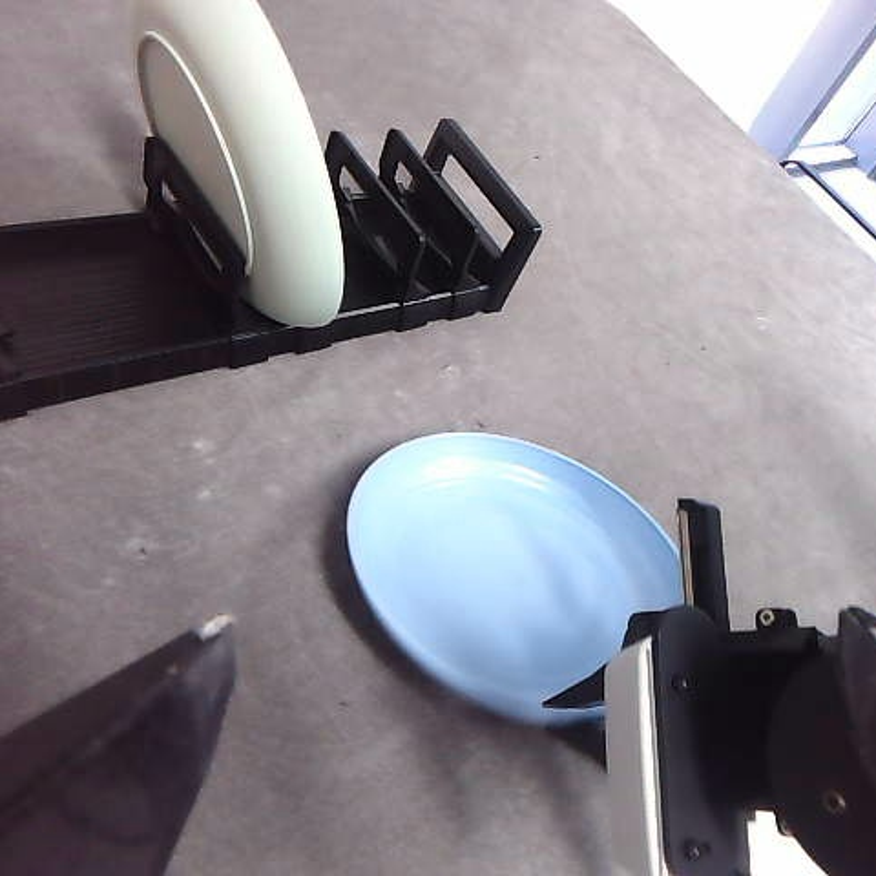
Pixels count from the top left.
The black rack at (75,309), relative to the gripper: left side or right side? left
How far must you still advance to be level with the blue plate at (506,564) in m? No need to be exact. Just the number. 0.31
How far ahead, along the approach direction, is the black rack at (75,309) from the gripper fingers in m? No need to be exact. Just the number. 0.35
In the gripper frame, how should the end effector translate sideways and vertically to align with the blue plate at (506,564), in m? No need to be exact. 0.02 left, 0.16 down
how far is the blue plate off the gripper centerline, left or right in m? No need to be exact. 0.02 left
